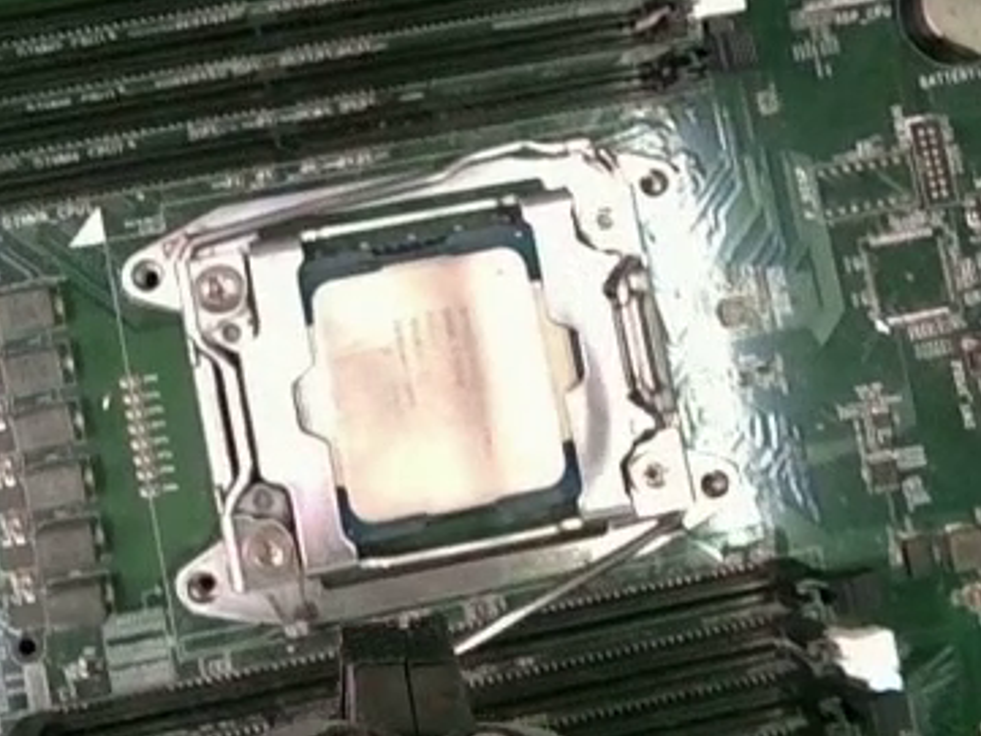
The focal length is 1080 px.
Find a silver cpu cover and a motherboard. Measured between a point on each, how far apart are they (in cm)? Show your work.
Silver cpu cover: at (427, 357), depth ≈ 18.7 cm
Motherboard: at (52, 332), depth ≈ 19.1 cm
Offset across the image ≈ 6.6 cm
Depth offset = 19.1 - 18.7 = 0.4 cm
Straight-line distance = √(offset across the image² + depth offset²) = √(6.6² + 0.4²) = 6.6 cm
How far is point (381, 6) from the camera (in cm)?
19.7
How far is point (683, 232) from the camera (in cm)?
20.0
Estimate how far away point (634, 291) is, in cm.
19.3
